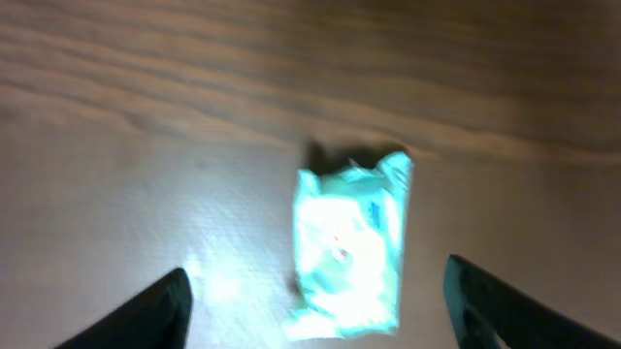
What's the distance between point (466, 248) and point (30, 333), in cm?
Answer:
My estimate is 31.9 cm.
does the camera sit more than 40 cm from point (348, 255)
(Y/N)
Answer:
N.
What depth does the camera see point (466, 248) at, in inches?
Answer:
The depth is 9.3 in.
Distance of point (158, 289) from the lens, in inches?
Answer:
Roughly 3.1 in.
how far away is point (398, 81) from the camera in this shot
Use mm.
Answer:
It's roughly 207 mm from the lens.
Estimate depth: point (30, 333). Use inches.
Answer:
That's 8.6 in.
